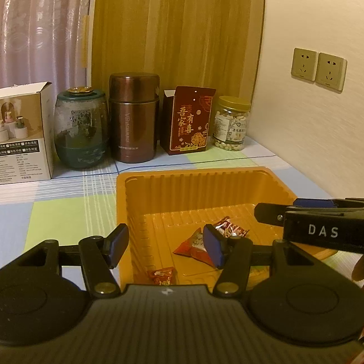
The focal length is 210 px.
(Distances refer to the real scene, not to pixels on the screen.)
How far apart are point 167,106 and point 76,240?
344 millimetres

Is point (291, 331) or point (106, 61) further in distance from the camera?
point (106, 61)

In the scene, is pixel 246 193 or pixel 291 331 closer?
pixel 291 331

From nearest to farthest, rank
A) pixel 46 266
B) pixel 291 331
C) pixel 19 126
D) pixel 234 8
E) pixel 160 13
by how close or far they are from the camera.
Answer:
1. pixel 291 331
2. pixel 46 266
3. pixel 19 126
4. pixel 160 13
5. pixel 234 8

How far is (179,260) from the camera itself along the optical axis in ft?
0.86

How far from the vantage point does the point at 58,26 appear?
0.78 meters

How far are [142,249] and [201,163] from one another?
0.28 meters

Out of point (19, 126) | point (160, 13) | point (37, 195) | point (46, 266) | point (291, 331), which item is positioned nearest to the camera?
point (291, 331)

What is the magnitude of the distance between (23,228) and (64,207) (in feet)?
0.27

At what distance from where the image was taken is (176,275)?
9.48 inches

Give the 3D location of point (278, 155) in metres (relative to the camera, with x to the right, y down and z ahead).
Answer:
(0.297, -0.078, 0.591)

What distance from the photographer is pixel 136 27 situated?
14.94 inches

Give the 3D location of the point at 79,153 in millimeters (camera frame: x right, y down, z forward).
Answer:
(-204, -57, 381)

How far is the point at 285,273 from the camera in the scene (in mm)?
65

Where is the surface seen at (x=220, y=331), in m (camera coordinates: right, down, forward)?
(0.011, 0.039, 0.044)

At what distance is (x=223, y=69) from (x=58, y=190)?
1.734 ft

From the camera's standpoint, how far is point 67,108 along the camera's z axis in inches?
13.12

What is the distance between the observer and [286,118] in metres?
0.54

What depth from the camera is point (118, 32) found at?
0.37m

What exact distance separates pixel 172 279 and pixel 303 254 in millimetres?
178

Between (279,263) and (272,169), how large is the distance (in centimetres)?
48.6

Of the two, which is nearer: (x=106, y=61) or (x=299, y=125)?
(x=106, y=61)

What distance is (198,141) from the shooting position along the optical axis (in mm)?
518
